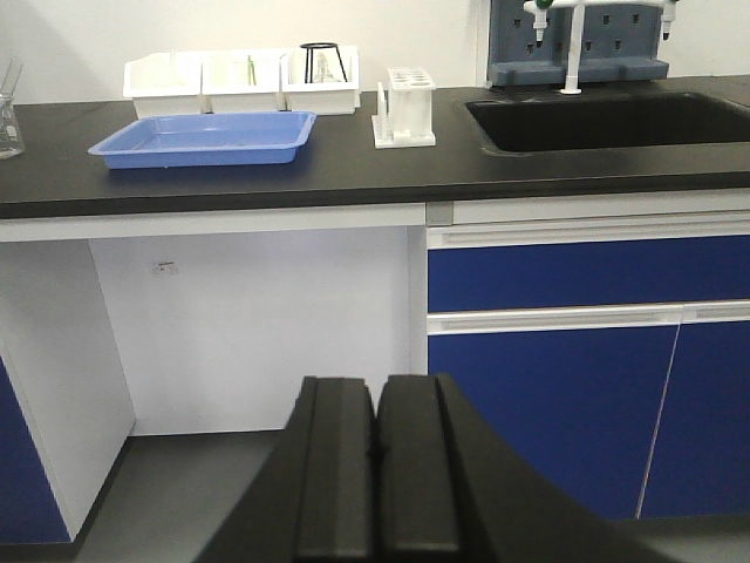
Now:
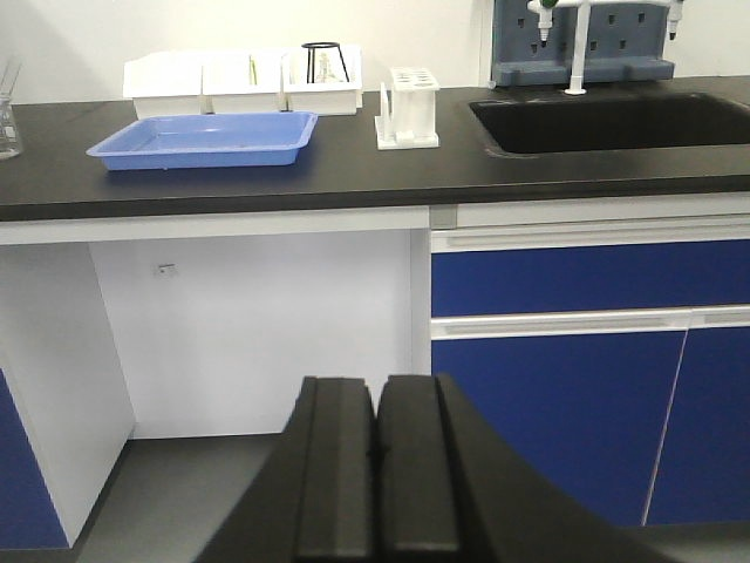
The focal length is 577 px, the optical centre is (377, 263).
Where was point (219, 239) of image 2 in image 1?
[219, 237]
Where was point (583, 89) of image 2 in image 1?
[578, 89]
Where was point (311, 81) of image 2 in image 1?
[309, 81]
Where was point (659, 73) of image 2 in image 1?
[653, 73]
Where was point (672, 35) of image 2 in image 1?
[665, 36]
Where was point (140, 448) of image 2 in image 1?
[140, 445]
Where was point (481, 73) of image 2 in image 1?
[477, 73]
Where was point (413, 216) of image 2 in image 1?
[409, 213]
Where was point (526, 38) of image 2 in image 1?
[522, 38]
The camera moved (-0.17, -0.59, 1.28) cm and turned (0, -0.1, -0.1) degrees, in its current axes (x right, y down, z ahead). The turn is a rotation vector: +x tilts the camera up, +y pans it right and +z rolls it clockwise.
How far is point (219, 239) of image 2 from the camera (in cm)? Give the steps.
Same point in image 1: (219, 237)
Lens distortion: small
Corrected for the turn = (219, 237) rotated by (0, 0.1, 0.1) degrees = (220, 237)
Disparity in y = 237 - 239 = -2 px, too small to triangulate
Depth: about 119.4 cm
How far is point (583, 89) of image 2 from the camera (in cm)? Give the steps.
Same point in image 1: (578, 89)
Lens distortion: small
Corrected for the turn = (578, 89) rotated by (0, 0.1, 0.1) degrees = (579, 89)
Disparity in x = 579 - 583 = -4 px, too small to triangulate
Depth: about 127.9 cm
